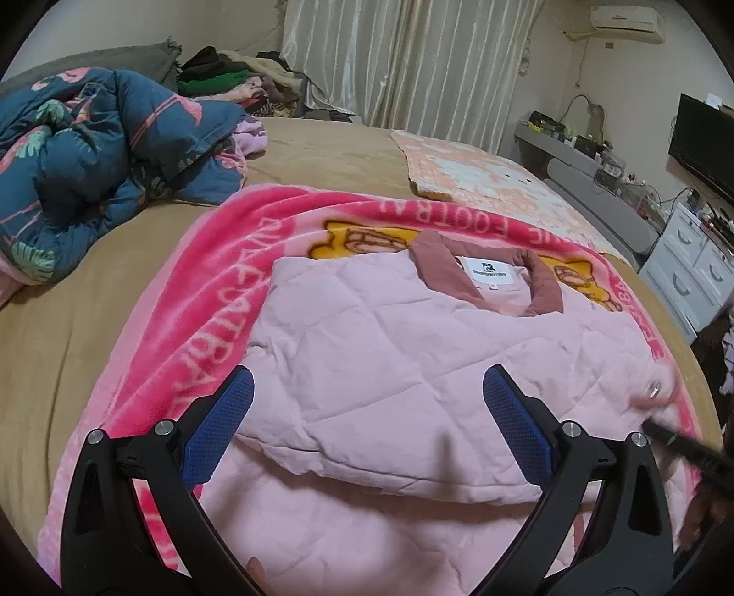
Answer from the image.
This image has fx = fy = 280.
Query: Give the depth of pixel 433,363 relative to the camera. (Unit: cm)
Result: 19.1 centimeters
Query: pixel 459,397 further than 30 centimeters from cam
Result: No
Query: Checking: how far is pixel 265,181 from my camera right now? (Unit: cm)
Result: 59.2 centimeters
